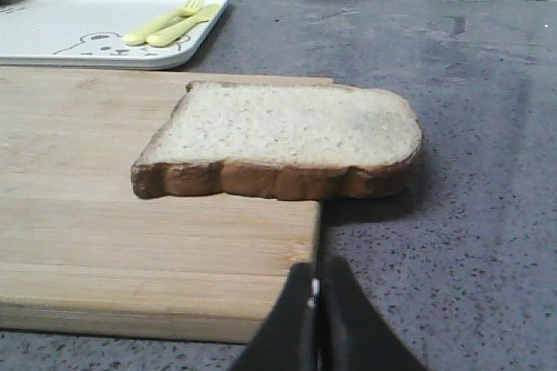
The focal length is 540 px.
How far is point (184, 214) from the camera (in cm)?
24.3
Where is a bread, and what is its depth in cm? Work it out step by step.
Position in the image: (285, 141)
Edge pixels: (151, 139), (422, 143)
Span in pixels = sqrt((422 - 151)^2 + (143 - 139)^2) = 271 px
Physical span ≈ 13.4 cm
Depth = focal length * physical span / span in pixels = 540 * 13.4 / 271 = 26.7 cm
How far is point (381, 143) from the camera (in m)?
0.271
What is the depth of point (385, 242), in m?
0.252
